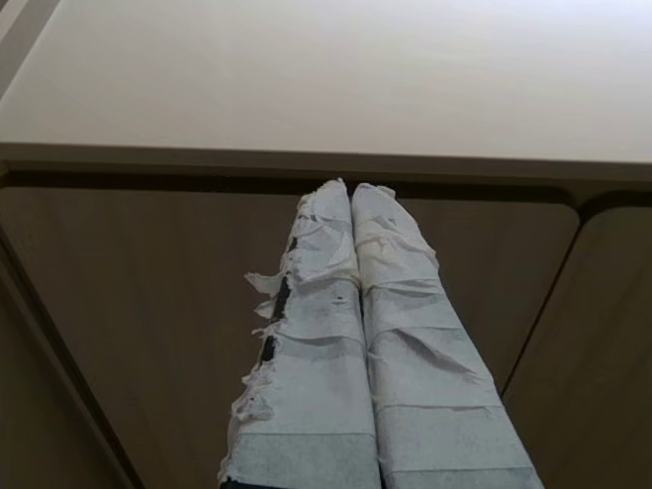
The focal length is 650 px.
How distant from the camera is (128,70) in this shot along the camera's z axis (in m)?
0.46

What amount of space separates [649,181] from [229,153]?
0.898ft

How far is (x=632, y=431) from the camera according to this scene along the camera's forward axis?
0.68 metres

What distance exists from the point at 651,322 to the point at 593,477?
12.91 inches

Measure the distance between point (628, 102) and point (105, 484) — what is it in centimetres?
77.2

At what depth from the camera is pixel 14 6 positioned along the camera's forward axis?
460mm

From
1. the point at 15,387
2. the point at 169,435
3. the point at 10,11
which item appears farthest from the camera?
the point at 169,435

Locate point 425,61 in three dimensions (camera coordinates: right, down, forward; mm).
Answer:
(72, -133, 472)

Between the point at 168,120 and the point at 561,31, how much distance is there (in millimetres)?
307

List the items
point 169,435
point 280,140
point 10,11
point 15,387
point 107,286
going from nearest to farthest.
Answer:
point 280,140, point 10,11, point 107,286, point 15,387, point 169,435

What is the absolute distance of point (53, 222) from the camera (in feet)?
1.51

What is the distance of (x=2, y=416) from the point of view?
58.1cm

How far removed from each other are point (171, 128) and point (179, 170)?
1.15 inches

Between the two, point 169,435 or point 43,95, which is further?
point 169,435

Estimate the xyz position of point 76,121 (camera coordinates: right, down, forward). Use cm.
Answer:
(-16.6, -8.2, 42.1)

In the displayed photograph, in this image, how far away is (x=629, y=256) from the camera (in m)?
0.47

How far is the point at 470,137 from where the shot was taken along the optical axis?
0.42 m

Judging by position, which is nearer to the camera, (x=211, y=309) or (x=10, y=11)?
(x=10, y=11)

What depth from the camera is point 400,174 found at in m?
0.42

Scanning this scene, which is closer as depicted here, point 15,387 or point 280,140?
point 280,140

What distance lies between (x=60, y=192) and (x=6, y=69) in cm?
9.5

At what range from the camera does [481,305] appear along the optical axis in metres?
0.52

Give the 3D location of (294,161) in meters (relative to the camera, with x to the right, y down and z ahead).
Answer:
(-0.021, -0.053, 0.412)
